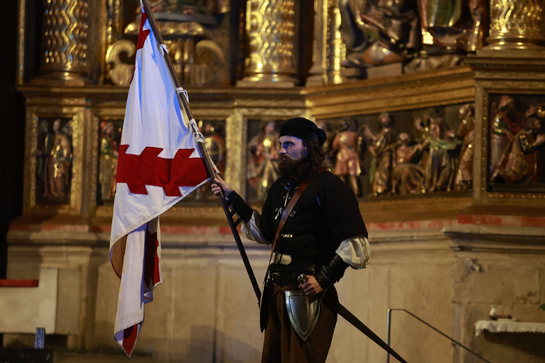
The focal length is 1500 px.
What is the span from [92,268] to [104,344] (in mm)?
847

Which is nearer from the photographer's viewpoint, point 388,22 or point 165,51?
point 165,51

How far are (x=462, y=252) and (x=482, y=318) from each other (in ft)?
2.08

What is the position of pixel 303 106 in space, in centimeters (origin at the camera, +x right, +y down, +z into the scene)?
(33, -81, 1607)

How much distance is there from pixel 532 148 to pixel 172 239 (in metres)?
4.21

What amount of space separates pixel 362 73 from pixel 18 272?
4.30 metres

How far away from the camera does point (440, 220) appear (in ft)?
45.5

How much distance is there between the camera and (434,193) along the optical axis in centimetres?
1435

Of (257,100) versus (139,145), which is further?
(257,100)

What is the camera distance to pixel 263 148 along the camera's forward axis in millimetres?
16048

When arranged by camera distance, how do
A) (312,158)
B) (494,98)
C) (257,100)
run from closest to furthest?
(312,158), (494,98), (257,100)

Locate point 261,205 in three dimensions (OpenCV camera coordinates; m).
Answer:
(-0.11, 0.25, 15.87)

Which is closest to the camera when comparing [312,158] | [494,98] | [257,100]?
[312,158]

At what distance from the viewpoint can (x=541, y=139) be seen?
13522 mm

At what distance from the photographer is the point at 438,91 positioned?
14.5 meters

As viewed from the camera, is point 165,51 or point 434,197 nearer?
point 165,51

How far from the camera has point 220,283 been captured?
15.7 metres

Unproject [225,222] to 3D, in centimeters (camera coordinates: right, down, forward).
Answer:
(-50, 44, 1602)

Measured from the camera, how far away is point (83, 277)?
16023 mm

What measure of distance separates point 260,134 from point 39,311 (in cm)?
327

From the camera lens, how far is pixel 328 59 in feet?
53.8

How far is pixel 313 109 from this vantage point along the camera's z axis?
52.6 ft

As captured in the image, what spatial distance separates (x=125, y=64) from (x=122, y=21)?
0.56 m
